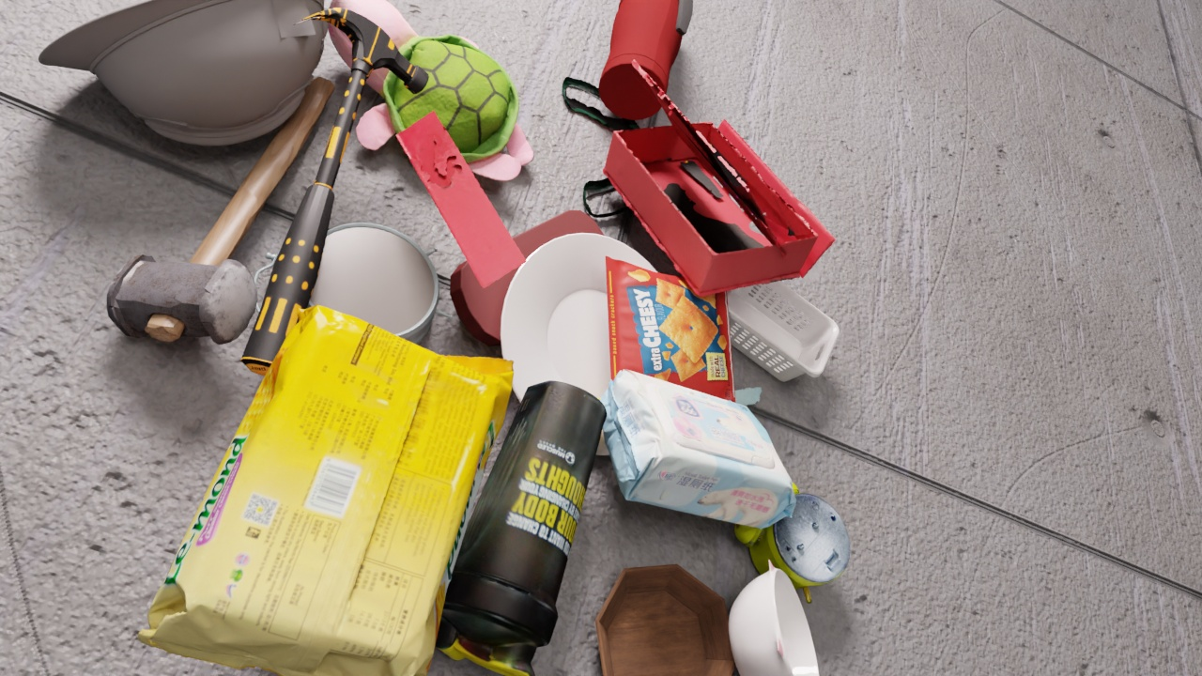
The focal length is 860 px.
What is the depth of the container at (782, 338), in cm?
91.1
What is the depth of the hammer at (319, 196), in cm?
69.8
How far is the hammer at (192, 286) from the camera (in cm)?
73.9
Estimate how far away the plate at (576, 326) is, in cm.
80.6
